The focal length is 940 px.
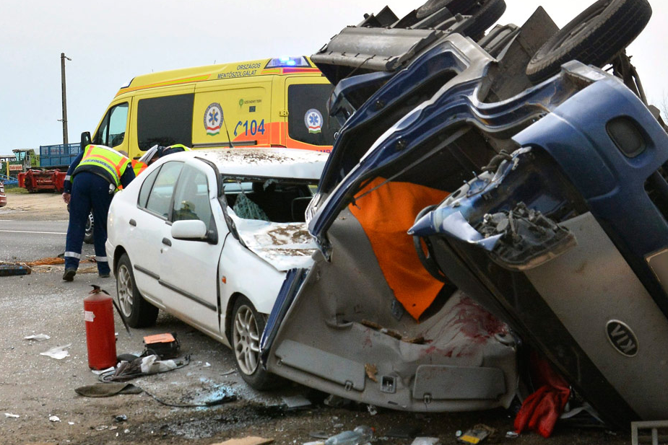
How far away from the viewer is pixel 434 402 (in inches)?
185

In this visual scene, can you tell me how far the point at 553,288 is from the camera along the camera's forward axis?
3.68 meters

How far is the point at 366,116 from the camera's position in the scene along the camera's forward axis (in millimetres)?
4758

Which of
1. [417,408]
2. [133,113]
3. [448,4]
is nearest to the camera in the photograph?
[417,408]

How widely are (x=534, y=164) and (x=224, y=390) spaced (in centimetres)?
294

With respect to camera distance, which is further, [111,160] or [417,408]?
[111,160]

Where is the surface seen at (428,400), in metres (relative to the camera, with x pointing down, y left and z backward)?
(0.90, -0.47, -4.71)

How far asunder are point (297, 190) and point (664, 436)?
336 centimetres

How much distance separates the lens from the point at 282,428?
5.00 metres

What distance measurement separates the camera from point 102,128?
1408 centimetres

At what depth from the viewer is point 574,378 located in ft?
13.3

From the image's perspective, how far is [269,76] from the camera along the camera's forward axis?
1157 cm

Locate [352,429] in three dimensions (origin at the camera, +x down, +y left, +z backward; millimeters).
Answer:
(1089, -95, -4900)

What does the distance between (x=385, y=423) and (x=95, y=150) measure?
6.58 m

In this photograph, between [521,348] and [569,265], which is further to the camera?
[521,348]

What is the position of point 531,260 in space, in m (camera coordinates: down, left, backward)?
(0.14, -0.70, -3.39)

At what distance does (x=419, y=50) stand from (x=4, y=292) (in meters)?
6.72

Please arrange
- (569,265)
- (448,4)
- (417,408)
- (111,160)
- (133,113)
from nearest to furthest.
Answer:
(569,265) < (417,408) < (448,4) < (111,160) < (133,113)

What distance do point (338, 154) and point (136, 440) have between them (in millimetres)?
1861

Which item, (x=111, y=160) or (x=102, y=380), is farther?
(x=111, y=160)

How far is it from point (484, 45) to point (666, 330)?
176 centimetres

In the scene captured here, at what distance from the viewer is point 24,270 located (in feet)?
37.4

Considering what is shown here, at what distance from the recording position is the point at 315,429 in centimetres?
494
